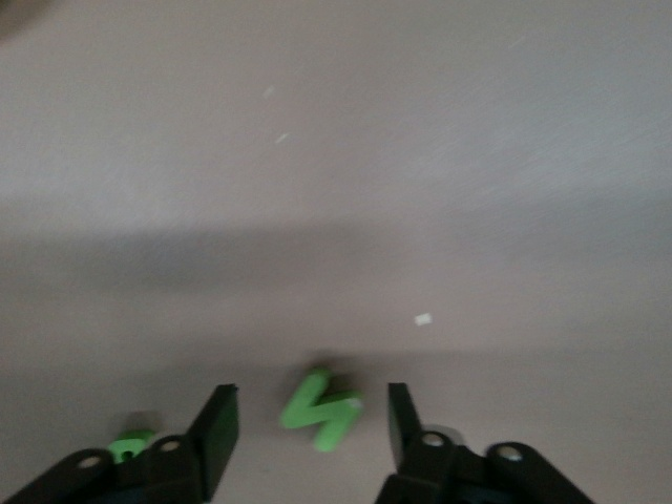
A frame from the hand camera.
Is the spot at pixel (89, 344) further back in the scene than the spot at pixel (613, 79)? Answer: yes
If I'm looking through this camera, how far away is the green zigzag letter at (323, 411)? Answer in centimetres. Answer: 19.0 centimeters
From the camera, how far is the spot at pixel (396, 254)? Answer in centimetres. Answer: 19.2 centimeters
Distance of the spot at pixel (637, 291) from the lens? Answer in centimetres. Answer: 18.7 centimeters
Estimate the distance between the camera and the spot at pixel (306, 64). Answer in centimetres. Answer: 18.7 centimeters
